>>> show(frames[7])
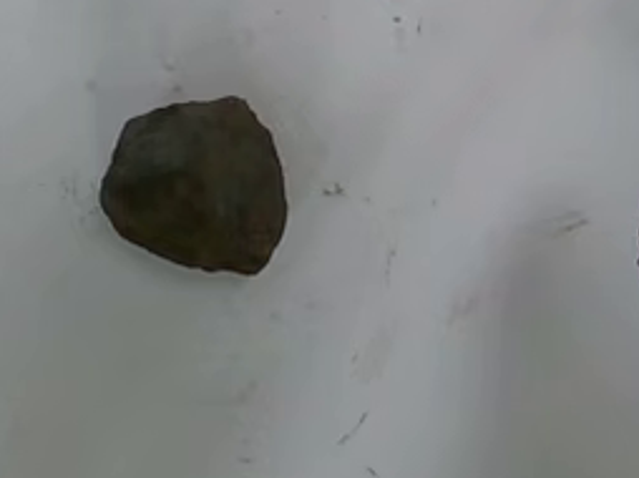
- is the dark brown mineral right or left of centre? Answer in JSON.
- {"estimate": "left"}
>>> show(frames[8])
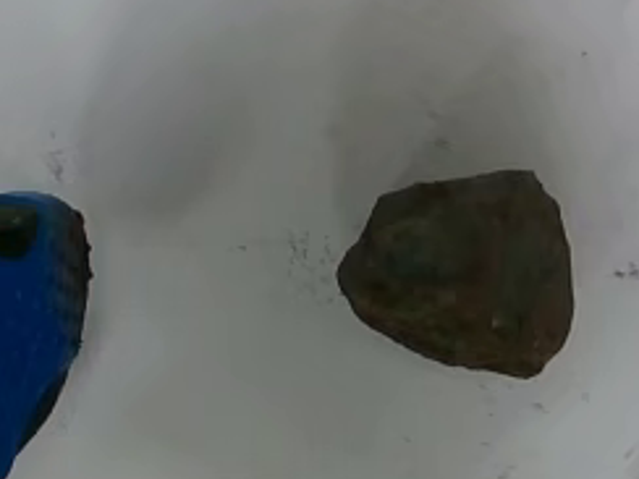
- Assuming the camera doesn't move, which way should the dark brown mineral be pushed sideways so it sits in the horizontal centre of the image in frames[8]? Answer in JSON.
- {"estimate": "left"}
